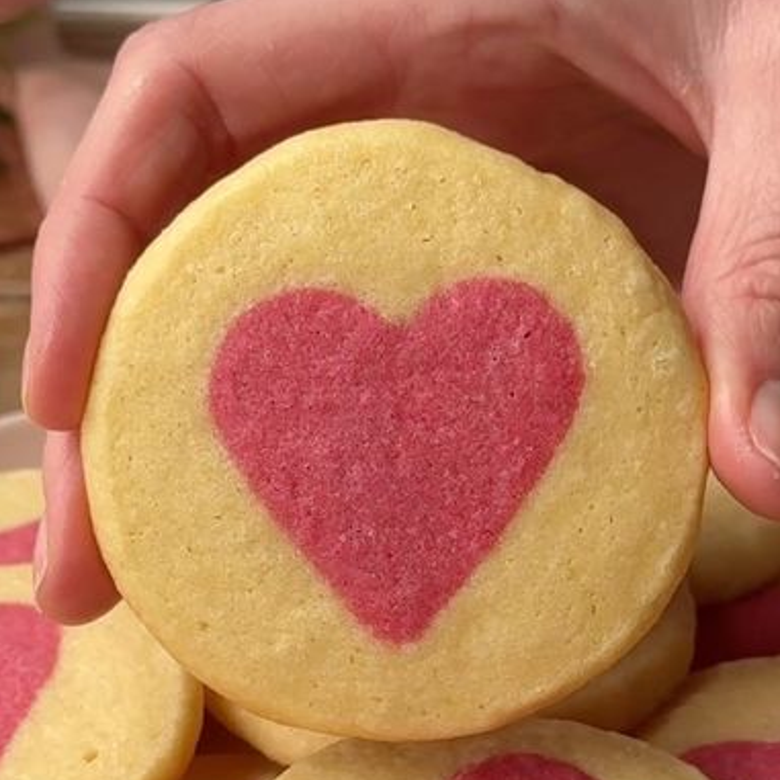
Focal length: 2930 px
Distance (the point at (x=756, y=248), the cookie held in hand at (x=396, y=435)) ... 5.4 cm
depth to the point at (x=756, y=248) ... 37.8 cm
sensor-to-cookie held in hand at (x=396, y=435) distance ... 36.7 cm
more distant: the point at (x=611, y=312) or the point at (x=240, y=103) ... The point at (x=240, y=103)
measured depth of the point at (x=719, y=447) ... 36.2 cm
